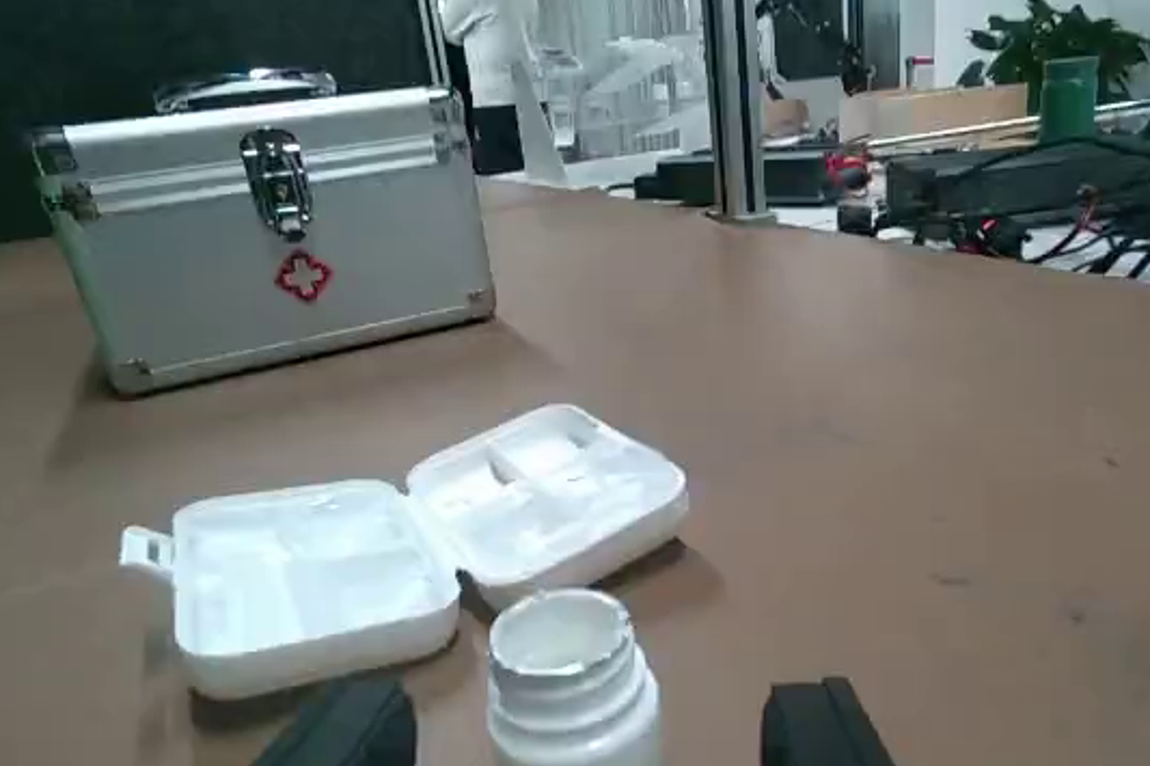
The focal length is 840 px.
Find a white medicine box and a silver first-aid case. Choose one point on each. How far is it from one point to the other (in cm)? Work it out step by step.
White medicine box: at (307, 583), depth ≈ 25.3 cm
Silver first-aid case: at (236, 238), depth ≈ 50.6 cm
Gap in the image plane ≈ 22.1 cm
Depth gap = 50.6 − 25.3 = 25.3 cm
Distance = √(gap in the image plane² + depth gap²) = √(22.1² + 25.3²) = 33.6 cm
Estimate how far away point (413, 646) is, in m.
0.23
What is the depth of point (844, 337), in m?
0.48
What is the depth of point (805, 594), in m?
0.25
